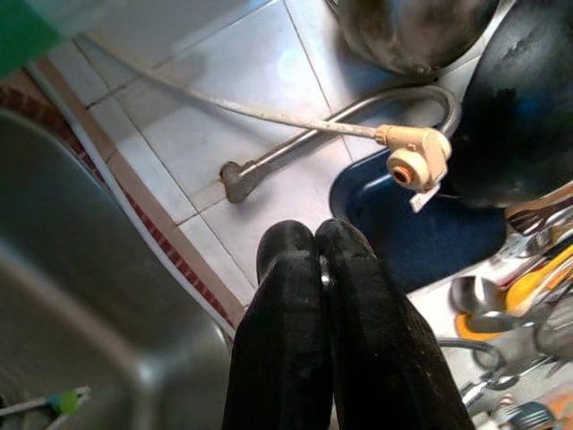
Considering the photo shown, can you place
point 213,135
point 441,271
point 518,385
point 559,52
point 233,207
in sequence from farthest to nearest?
1. point 518,385
2. point 441,271
3. point 233,207
4. point 213,135
5. point 559,52

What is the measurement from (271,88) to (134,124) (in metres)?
0.177

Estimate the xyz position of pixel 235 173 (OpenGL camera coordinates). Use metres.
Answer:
(-0.069, 0.053, -0.463)

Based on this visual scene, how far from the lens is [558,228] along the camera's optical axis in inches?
25.69

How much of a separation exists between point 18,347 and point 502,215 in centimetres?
67.4

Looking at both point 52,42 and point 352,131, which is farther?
point 352,131

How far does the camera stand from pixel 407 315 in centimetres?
6.1

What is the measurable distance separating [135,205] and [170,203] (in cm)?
8.5

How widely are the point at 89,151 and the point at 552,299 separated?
0.834 meters

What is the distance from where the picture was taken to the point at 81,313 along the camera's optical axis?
0.436 meters

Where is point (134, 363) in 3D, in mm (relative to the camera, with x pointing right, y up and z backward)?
(-207, -198, -477)

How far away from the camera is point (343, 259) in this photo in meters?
0.075

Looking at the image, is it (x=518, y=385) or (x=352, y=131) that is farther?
(x=518, y=385)

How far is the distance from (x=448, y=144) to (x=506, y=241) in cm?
37.8

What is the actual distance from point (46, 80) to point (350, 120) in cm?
34.7

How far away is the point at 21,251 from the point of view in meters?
0.384

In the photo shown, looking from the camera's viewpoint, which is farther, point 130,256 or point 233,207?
point 233,207

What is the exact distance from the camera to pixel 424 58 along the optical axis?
40.1 cm

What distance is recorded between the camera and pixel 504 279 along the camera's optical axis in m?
0.716

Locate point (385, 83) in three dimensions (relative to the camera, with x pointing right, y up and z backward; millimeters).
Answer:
(130, 179, -490)

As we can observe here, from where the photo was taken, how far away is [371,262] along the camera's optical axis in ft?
0.240

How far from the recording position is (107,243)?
1.333 ft

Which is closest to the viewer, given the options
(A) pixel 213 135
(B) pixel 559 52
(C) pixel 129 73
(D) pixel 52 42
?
(D) pixel 52 42
